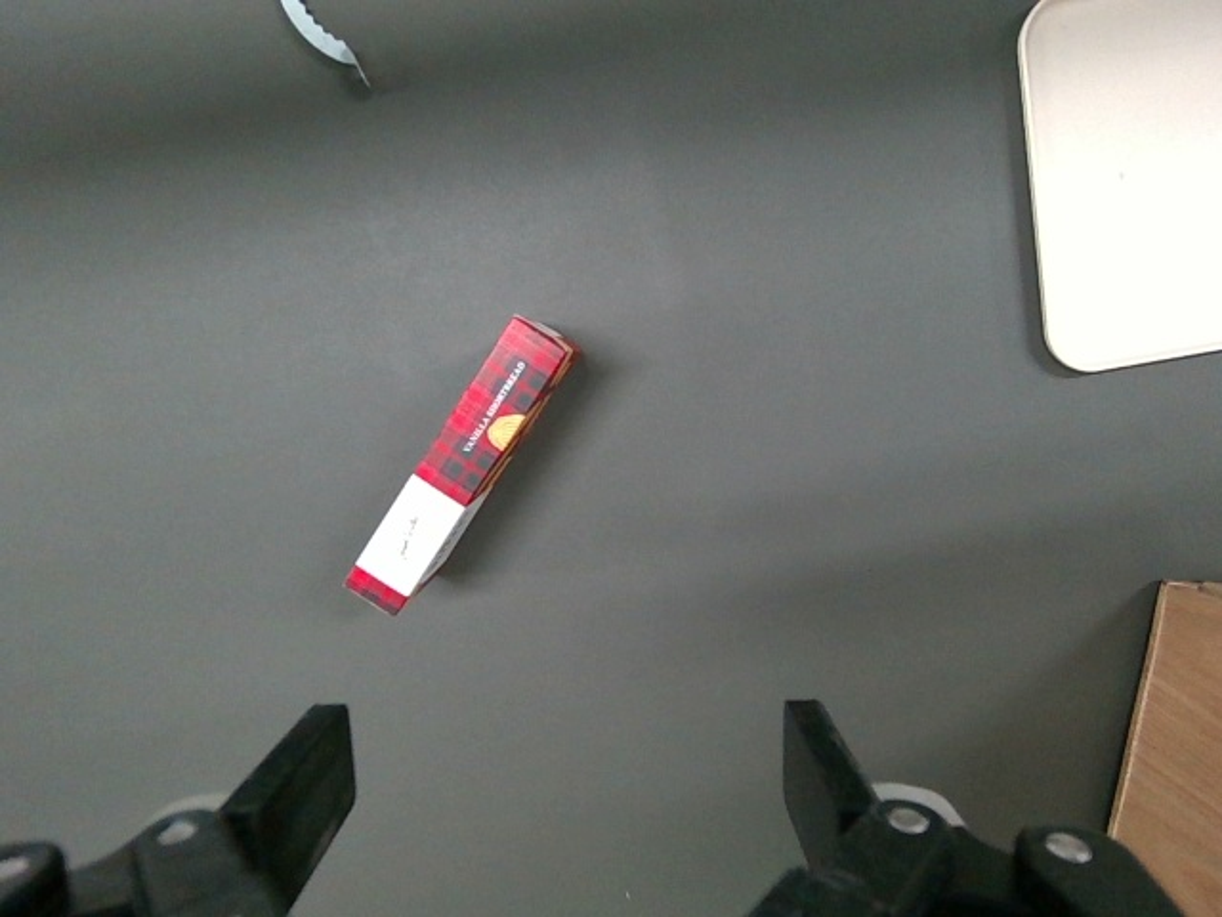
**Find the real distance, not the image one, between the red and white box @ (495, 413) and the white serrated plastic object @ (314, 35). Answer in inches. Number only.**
12.0

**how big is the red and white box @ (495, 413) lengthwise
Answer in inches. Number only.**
8.5

